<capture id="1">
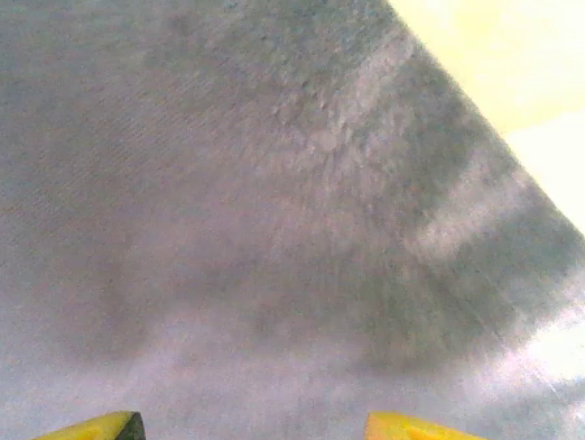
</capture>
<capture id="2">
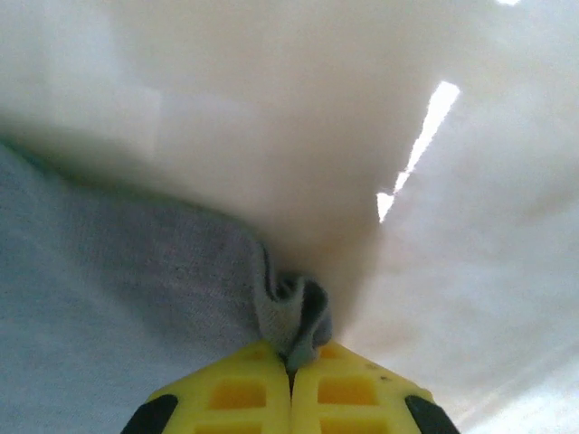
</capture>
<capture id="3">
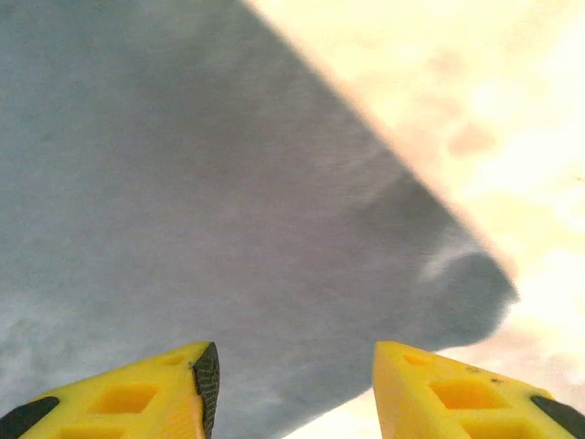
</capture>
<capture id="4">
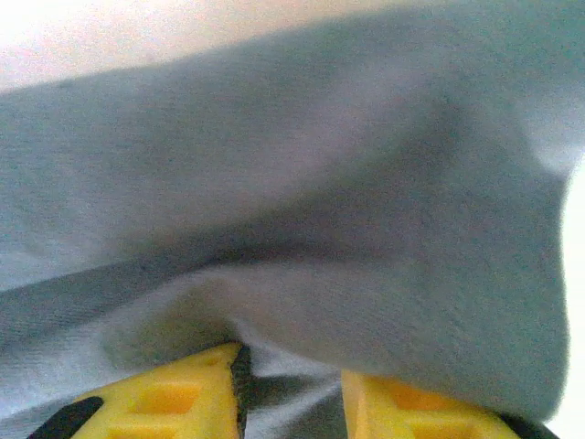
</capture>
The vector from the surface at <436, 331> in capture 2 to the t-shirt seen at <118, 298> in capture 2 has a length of 77 millimeters.
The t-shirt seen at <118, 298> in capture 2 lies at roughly 77 millimeters from the camera.
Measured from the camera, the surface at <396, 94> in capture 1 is 83 millimeters away.
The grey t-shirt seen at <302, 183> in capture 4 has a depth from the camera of 67 millimeters.
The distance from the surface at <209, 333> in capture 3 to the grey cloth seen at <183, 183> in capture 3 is 72 millimeters.
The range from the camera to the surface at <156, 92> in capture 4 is 64 millimeters.
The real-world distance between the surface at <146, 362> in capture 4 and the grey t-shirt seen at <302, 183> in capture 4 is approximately 51 millimeters.
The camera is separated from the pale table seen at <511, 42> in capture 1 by 81 millimeters.
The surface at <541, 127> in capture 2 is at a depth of 58 millimeters.
